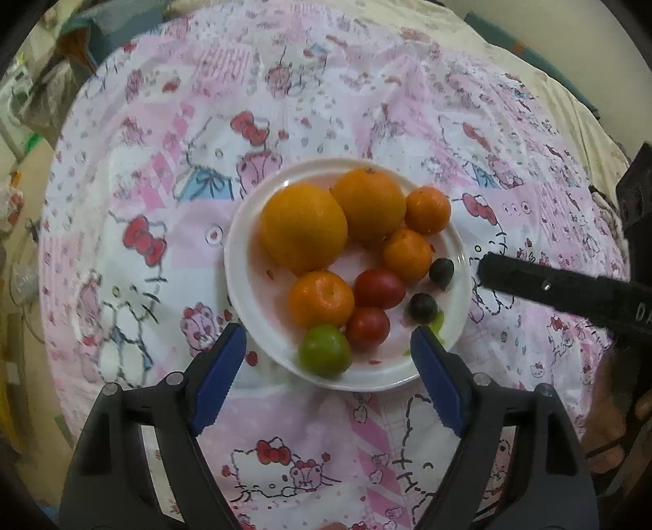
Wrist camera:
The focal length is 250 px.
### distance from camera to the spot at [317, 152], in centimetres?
23.3 cm

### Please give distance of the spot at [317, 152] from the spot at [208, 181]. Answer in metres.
0.109 m

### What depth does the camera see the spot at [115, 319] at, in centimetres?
13.0 cm

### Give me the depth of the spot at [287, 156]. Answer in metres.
0.224 m

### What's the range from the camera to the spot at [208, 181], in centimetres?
19.2 cm

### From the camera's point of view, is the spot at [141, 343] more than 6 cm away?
Yes

